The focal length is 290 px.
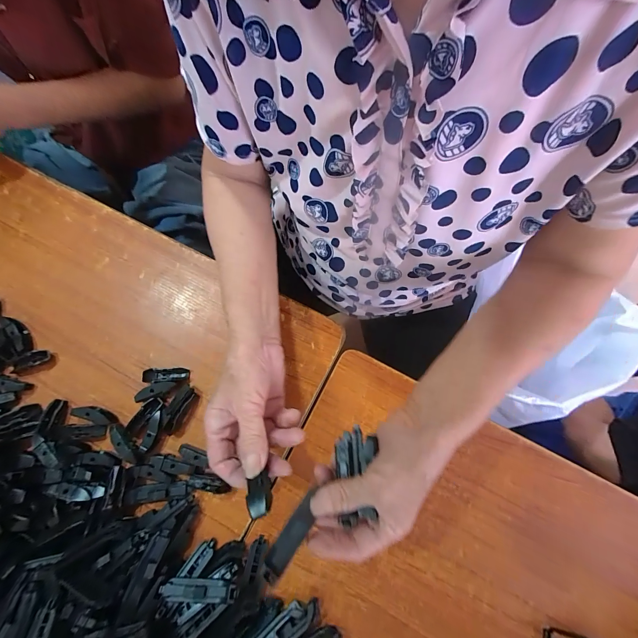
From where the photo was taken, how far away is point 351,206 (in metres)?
0.273

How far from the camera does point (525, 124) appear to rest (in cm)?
17.5

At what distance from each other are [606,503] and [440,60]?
0.448 m

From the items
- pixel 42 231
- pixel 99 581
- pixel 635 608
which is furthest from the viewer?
pixel 42 231

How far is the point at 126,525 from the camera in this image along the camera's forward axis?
11.86 inches

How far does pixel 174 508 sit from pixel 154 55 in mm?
612

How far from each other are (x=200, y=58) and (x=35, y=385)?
41.0 cm

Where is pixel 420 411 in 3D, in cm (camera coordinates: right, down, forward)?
(8.6, 7.9, 25.2)

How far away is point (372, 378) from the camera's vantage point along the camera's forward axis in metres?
0.354

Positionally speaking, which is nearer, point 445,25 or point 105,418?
point 445,25

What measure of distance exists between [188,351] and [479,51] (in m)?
0.371

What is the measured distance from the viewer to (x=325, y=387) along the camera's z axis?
0.353 metres

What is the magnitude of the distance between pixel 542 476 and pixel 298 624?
0.302 metres

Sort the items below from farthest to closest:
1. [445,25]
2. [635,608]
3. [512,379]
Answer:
1. [635,608]
2. [512,379]
3. [445,25]

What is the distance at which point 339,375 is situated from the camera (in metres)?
0.356

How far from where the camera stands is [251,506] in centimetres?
22.0

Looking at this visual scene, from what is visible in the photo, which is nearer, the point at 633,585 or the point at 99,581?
the point at 99,581

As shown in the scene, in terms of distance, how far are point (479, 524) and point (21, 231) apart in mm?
692

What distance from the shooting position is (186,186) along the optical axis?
614mm

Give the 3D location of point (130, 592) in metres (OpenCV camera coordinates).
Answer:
(-0.177, 0.256, 0.276)

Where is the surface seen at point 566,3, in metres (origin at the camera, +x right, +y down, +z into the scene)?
(0.108, -0.138, 0.129)

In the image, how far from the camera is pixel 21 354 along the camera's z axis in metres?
0.366

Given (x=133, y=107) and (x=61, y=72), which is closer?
(x=61, y=72)
